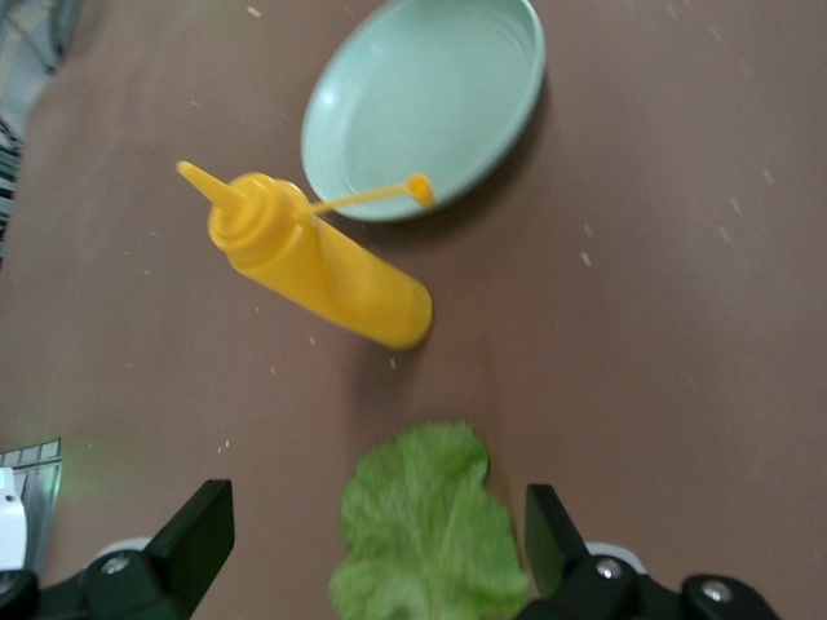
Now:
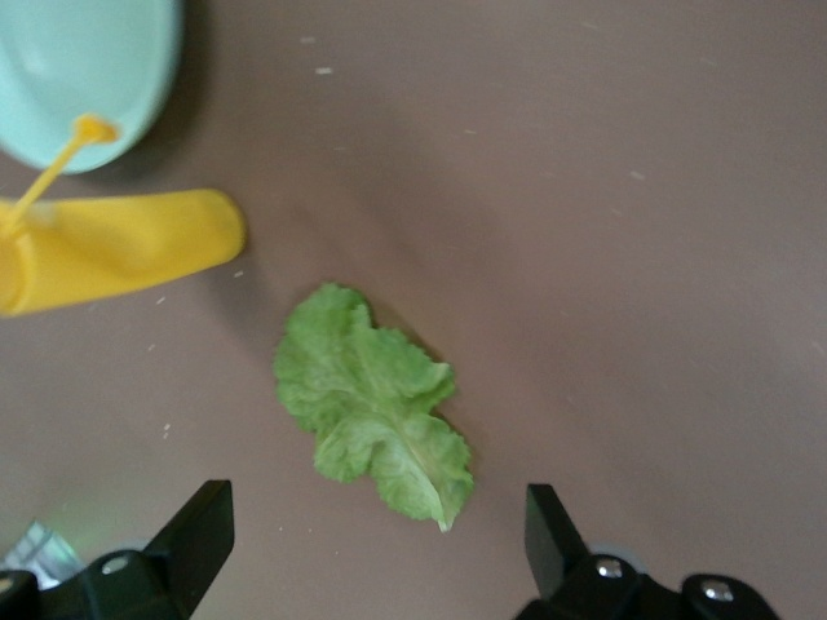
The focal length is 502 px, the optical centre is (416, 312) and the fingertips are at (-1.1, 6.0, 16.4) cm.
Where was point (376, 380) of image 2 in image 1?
[449, 544]
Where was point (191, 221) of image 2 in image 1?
[398, 298]
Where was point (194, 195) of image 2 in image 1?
[411, 282]
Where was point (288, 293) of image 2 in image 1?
[423, 407]
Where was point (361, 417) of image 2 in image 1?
[406, 569]
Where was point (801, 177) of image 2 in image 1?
out of view
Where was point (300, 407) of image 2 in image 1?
[355, 515]
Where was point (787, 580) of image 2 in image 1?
out of view
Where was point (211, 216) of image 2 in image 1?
[413, 305]
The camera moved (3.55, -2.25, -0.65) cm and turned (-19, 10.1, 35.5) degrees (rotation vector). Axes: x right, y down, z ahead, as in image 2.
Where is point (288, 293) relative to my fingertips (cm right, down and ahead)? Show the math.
Match in image 1: (423, 407)
Lens distortion: small
With the camera's turn undone = (423, 407) rotated by (19, -10.1, -35.5) degrees = (343, 254)
Shift in x = 343 - 288 = 55 px
Pixels from centre = 343 - 416 = -73 px
Depth = (focal length * move right - pixels from centre * move ahead) / shift = (502 * 3.55 - (-73) * (-0.65)) / 55 = (1782.1 - 47.45) / 55 = 1734.65 / 55 = 31.5 cm
Right of the camera = (x - centre x) * depth / focal length = (288 - 416) * 31.5 / 502 = -8.0 cm
Down from the camera = (y - centre y) * depth / focal length = (293 - 312) * 31.5 / 502 = -1.2 cm
Offset = (right, down, depth) - fingertips = (-8.0, -1.2, 31.5) - (-1.1, 6.0, 16.4) = (-6.9, -7.2, 15.1) cm
Between the fingers? no
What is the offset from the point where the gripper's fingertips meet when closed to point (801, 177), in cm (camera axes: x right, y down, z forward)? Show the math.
Match in image 1: out of view, so can't triangulate
Depth by eye ~ 20.9 cm
Right of the camera ~ 16.2 cm
Down from the camera ~ -5.7 cm
Offset = (right, down, depth) - fingertips = (16.2, -5.7, 20.9) - (-1.1, 6.0, 16.4) = (17.3, -11.7, 4.5) cm
Between the fingers? no
